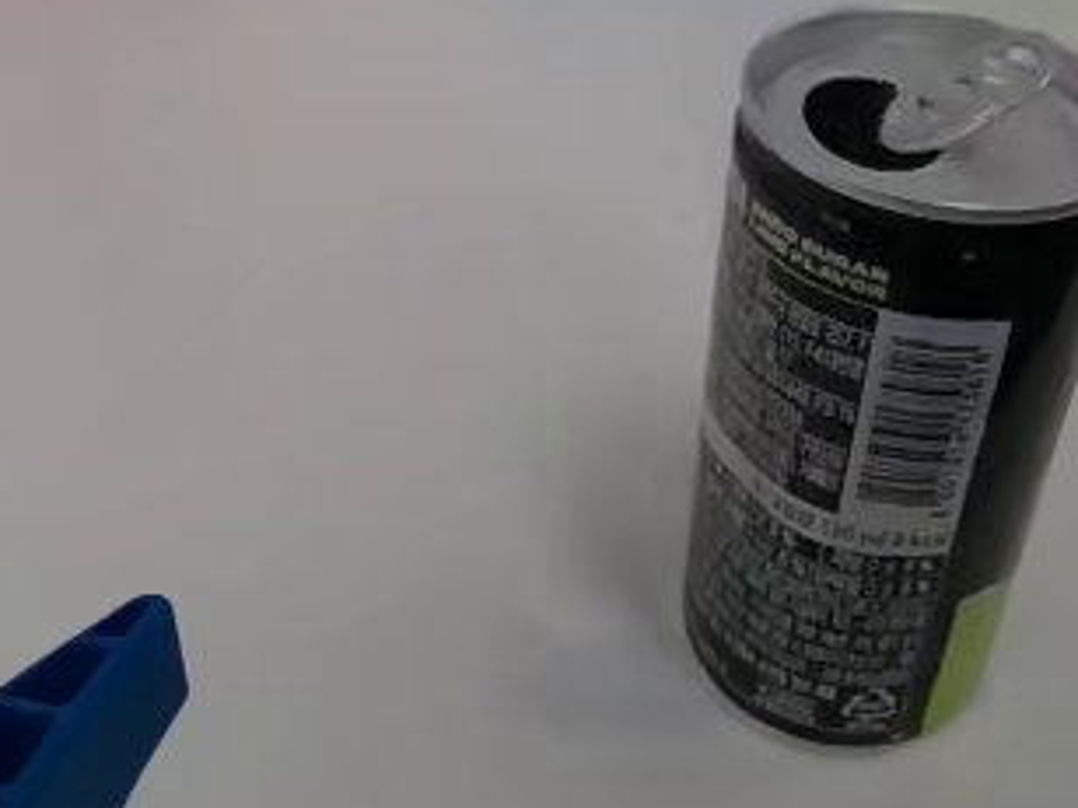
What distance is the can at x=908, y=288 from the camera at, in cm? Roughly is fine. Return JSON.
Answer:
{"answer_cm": 16}
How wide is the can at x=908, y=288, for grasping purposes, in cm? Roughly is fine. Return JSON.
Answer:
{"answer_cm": 5}
